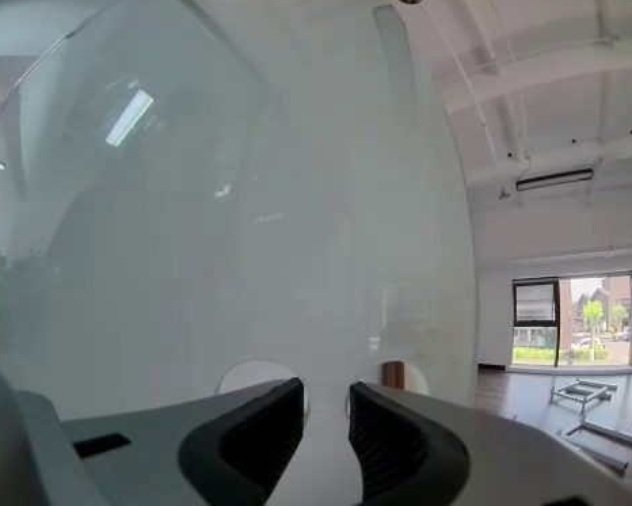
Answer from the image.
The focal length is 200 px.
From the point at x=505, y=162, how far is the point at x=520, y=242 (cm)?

140.8cm

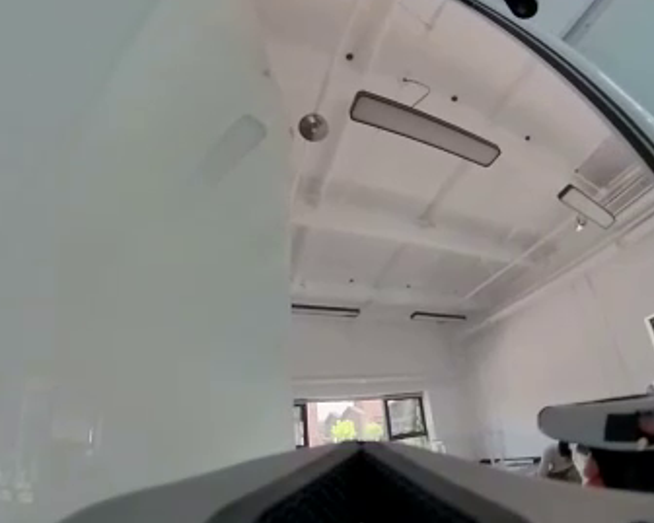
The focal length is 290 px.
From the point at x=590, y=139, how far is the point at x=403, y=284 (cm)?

341.2cm

